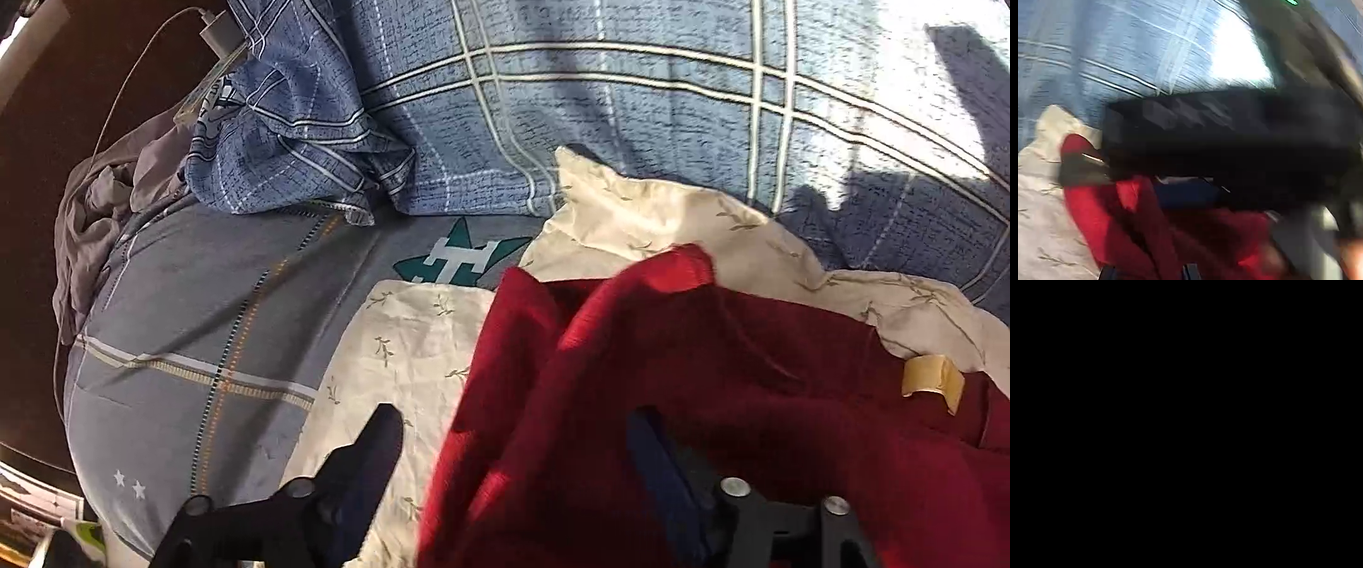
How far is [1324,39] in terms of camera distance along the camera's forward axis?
3.47 inches

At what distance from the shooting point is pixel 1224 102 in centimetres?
7.3

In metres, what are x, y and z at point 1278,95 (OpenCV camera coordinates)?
(0.022, -0.012, 0.071)

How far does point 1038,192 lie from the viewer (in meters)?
0.201

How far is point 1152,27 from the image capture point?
29.7 cm

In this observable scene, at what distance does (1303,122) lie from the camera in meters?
0.071

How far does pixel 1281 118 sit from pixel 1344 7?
0.519m

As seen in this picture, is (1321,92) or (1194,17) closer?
(1321,92)

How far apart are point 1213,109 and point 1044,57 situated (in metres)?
0.239

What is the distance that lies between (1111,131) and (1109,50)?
8.94 inches

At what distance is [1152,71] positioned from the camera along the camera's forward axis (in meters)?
0.302

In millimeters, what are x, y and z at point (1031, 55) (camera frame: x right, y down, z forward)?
(-147, -89, 244)

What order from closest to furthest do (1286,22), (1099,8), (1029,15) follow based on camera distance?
(1286,22) → (1029,15) → (1099,8)

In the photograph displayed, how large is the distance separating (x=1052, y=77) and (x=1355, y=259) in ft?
0.900

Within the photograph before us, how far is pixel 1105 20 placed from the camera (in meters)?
0.275

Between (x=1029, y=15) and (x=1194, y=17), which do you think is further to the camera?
(x=1194, y=17)

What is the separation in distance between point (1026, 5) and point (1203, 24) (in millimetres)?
192

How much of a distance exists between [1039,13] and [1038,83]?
0.242 ft

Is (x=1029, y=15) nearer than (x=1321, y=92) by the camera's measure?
No

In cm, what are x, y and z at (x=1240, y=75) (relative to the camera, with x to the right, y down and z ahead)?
(6.3, -8.1, 35.2)

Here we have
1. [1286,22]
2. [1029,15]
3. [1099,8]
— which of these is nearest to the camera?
[1286,22]

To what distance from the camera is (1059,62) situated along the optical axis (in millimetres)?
254

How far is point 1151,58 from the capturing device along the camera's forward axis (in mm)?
300
